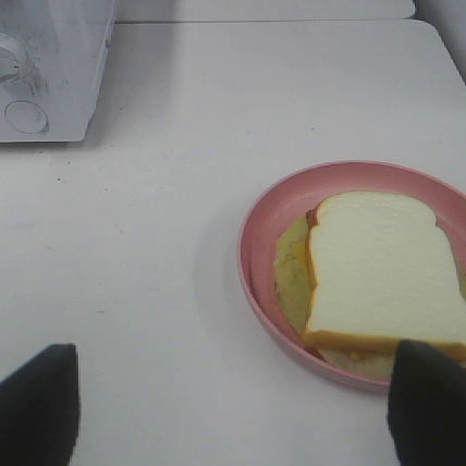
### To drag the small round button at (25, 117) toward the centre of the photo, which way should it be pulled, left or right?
Right

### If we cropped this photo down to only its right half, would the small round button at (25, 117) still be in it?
No

